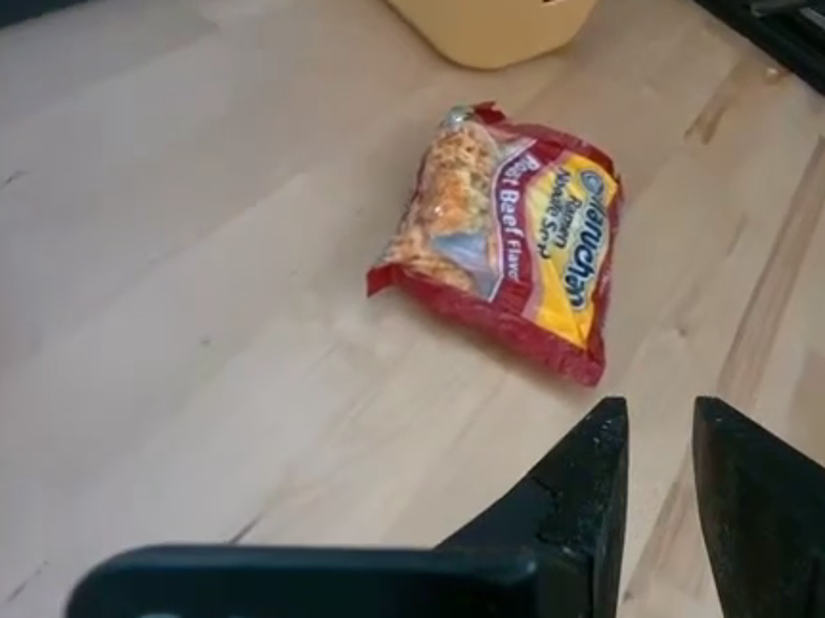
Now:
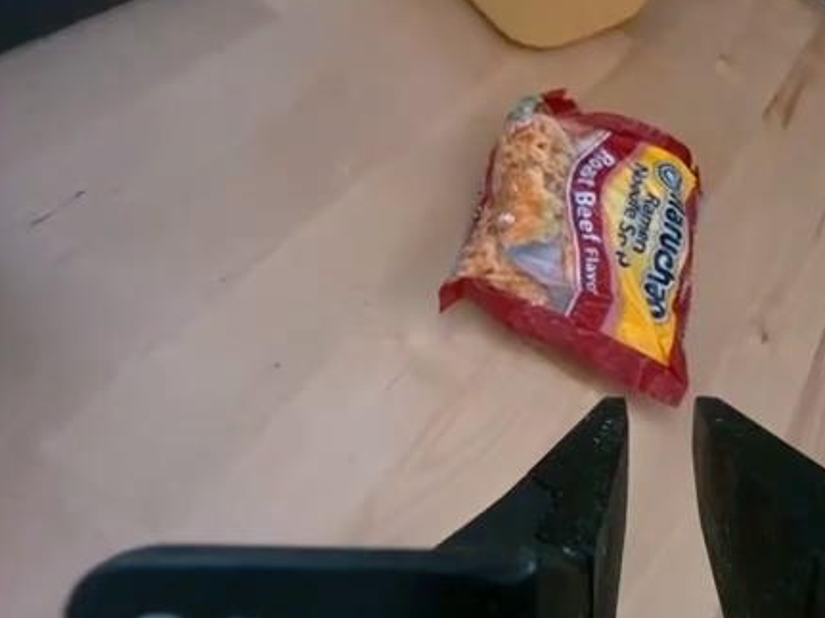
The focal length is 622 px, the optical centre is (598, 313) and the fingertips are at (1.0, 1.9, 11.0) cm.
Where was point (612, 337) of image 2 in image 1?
[533, 322]
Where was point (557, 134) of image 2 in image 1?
[486, 140]
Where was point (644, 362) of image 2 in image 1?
[563, 346]
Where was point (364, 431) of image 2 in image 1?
[289, 404]
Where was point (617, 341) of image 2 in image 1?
[537, 325]
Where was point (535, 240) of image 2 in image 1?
[460, 231]
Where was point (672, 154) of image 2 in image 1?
[595, 162]
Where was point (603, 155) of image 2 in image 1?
[528, 160]
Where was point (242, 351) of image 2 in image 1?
[168, 328]
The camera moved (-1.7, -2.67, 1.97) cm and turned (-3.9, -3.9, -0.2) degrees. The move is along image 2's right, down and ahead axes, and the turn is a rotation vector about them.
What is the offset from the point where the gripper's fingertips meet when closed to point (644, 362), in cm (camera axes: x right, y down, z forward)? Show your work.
Same point in image 1: (563, 346)
Lens distortion: small
Corrected for the turn = (563, 346) rotated by (3.9, 3.9, 0.2) degrees = (605, 304)
Parallax in y = 304 - 362 = -58 px
Pixels from centre = 304 - 313 = -9 px
Depth = (focal length × move down - pixels from centre × move ahead) / parallax = (622 × (-2.67) - (-9) × 1.97) / (-58) = (-1660.74 - (-17.73)) / (-58) = -1643.01 / (-58) = 28.3 cm
Right of the camera = (x - centre x) × depth / focal length = (644 - 598) × 28.3 / 622 = 2.1 cm
Down from the camera = (y - centre y) × depth / focal length = (362 - 313) × 28.3 / 622 = 2.2 cm
From the fingertips = (right, down, depth) - fingertips = (2.1, 2.2, 28.3) - (1.0, 1.9, 11.0) = (1.1, 0.3, 17.3) cm
Is that point where the fingertips would close? no
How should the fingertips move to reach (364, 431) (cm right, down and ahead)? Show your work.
Same point in image 1: (289, 404)
Lens distortion: small
Corrected for the turn = (289, 404) rotated by (3.9, 3.9, 0.2) degrees = (342, 358)
Parallax in y = 358 - 431 = -73 px
Pixels from centre = 358 - 313 = 45 px
Depth = (focal length × move down - pixels from centre × move ahead) / parallax = (622 × (-2.67) - 45 × 1.97) / (-73) = (-1660.74 - 88.65) / (-73) = -1749.39 / (-73) = 24.0 cm
Right of the camera = (x - centre x) × depth / focal length = (364 - 598) × 24.0 / 622 = -9.0 cm
Down from the camera = (y - centre y) × depth / focal length = (431 - 313) × 24.0 / 622 = 4.6 cm
From the fingertips = (right, down, depth) - fingertips = (-9.0, 4.6, 24.0) - (1.0, 1.9, 11.0) = (-10.0, 2.7, 13.0) cm
Is that point where the fingertips would close? no
